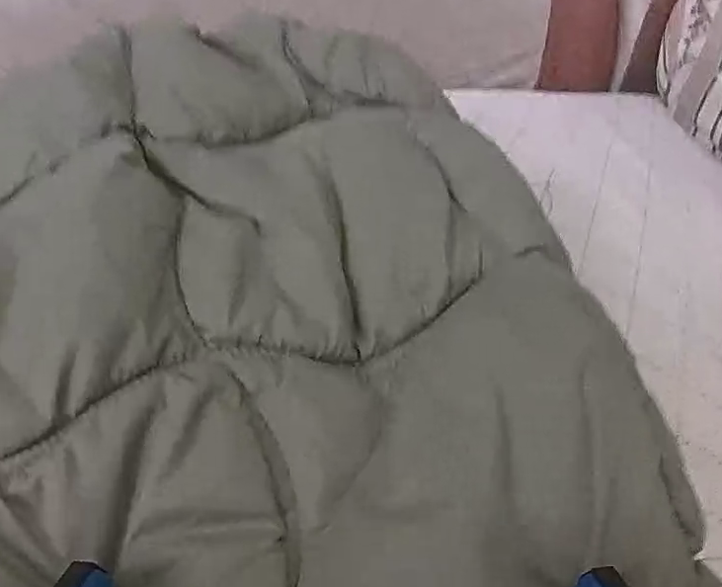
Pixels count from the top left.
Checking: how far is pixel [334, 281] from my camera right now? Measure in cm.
15 cm
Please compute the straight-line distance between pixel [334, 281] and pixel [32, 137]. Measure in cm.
11 cm
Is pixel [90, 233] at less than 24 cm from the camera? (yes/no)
yes
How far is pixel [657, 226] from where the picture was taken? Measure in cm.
37 cm
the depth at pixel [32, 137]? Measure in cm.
17 cm
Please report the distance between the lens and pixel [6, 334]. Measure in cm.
13 cm
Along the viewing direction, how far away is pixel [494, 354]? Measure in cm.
14 cm
